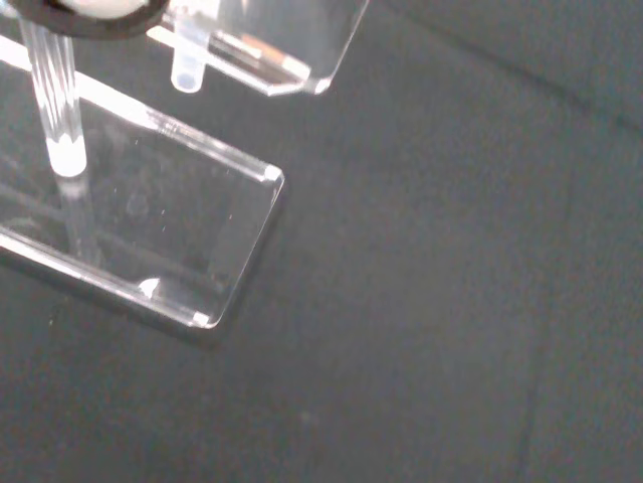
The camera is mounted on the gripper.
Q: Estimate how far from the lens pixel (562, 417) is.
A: roughly 33.8 cm
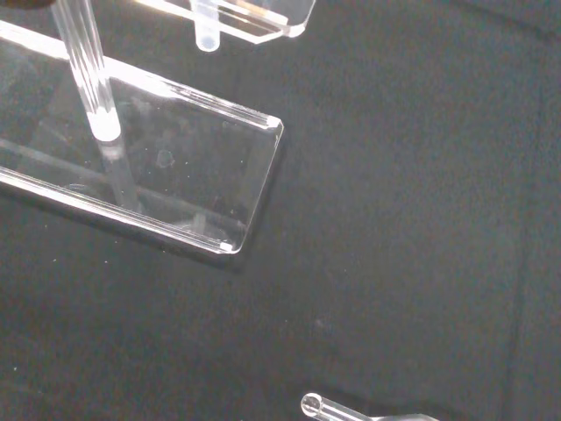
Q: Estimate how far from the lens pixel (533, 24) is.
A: roughly 42.4 cm
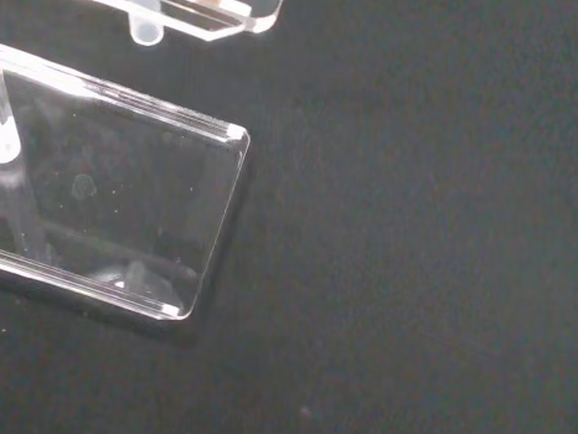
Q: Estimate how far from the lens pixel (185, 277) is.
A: roughly 32.0 cm
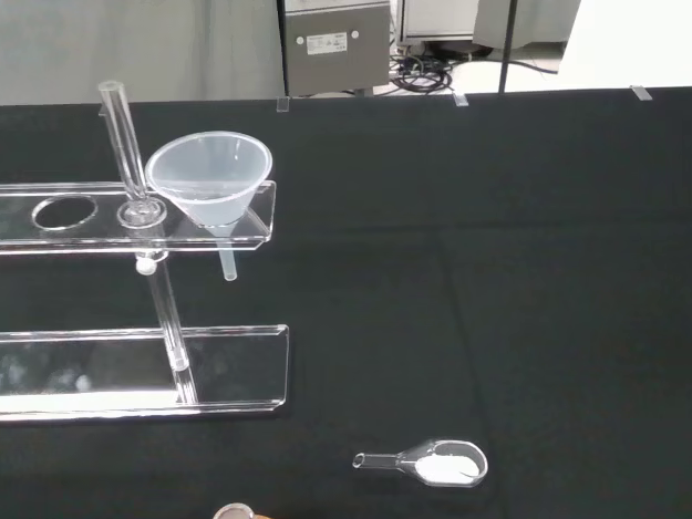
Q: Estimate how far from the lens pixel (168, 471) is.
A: roughly 55.1 cm
